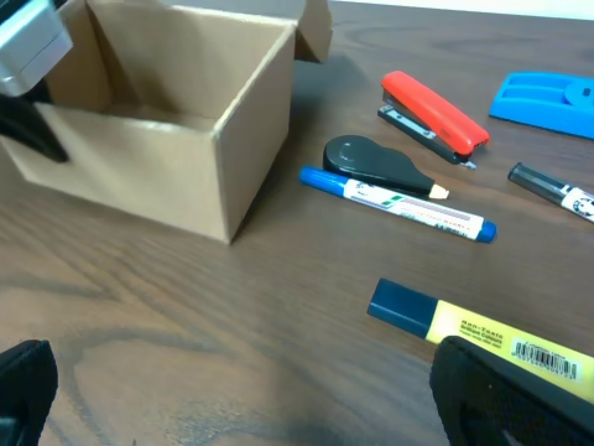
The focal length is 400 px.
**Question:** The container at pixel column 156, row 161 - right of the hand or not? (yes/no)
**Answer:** no

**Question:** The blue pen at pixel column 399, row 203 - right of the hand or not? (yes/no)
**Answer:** yes

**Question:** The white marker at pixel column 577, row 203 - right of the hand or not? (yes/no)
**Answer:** yes

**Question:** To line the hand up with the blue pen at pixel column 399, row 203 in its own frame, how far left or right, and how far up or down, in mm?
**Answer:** right by 111mm, then down by 35mm

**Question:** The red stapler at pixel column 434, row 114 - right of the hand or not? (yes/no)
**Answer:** yes

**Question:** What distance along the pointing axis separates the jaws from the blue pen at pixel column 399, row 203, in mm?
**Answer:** 190mm

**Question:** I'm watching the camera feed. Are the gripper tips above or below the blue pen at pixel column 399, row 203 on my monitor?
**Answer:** below

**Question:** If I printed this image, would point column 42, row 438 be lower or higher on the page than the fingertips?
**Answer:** lower

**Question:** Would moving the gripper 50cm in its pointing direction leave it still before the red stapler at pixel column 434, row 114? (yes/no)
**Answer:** no

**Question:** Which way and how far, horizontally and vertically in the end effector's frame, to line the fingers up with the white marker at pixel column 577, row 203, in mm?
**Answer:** right by 224mm, then down by 28mm

